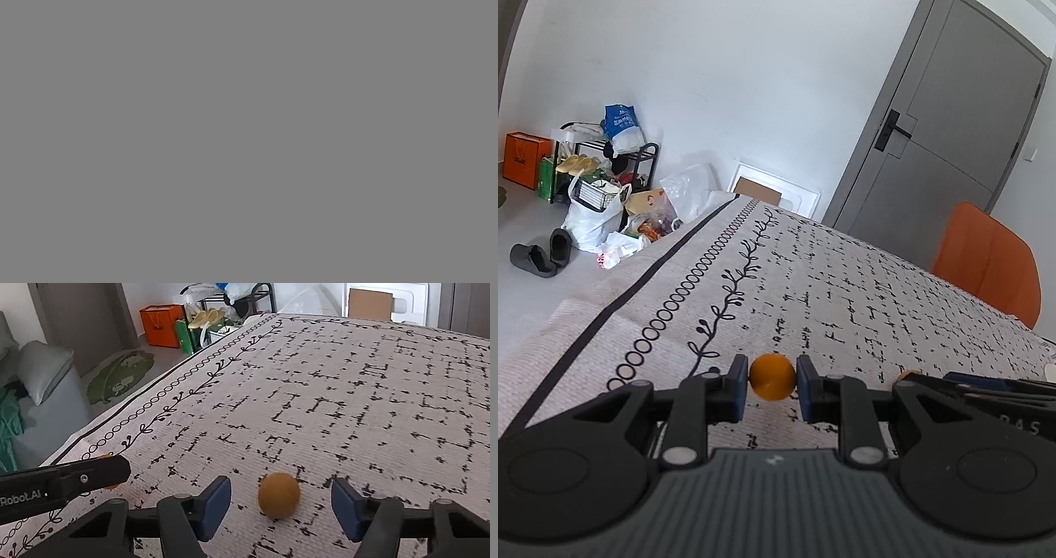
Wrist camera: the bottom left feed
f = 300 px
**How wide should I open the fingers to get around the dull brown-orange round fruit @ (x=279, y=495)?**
2.5 cm

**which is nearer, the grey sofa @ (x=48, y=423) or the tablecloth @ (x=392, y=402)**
the tablecloth

